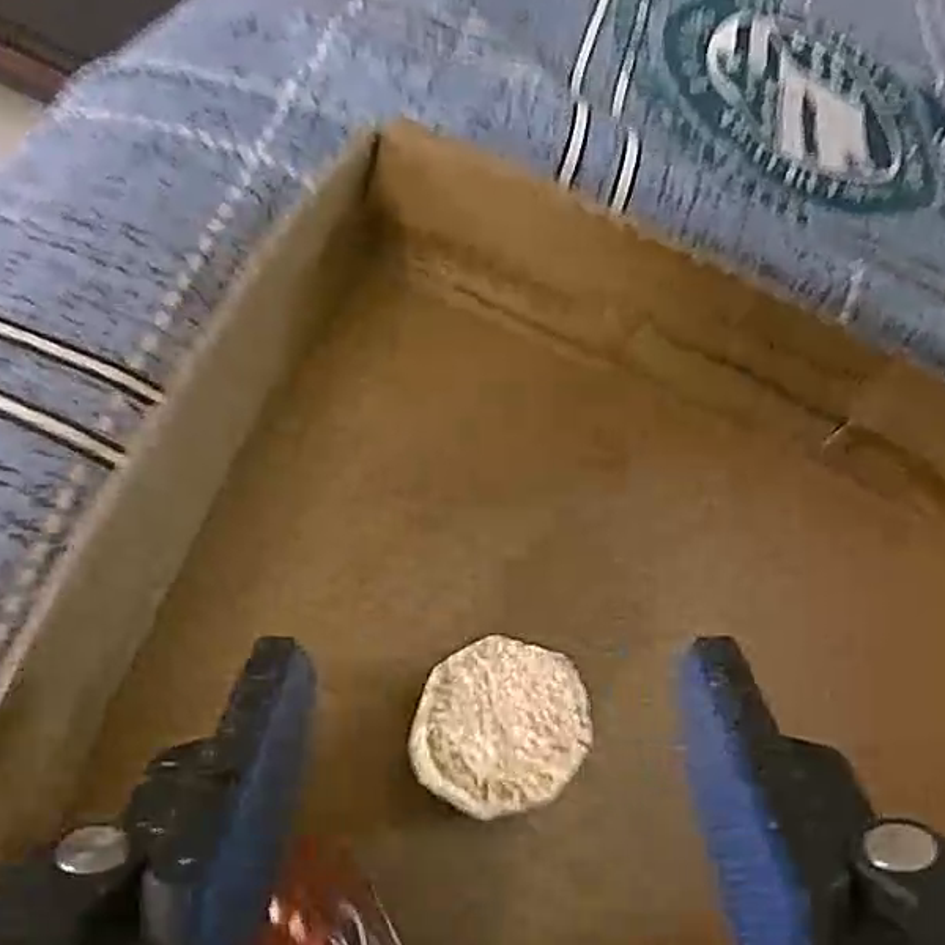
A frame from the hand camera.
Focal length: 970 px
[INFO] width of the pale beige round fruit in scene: 0.028 meters
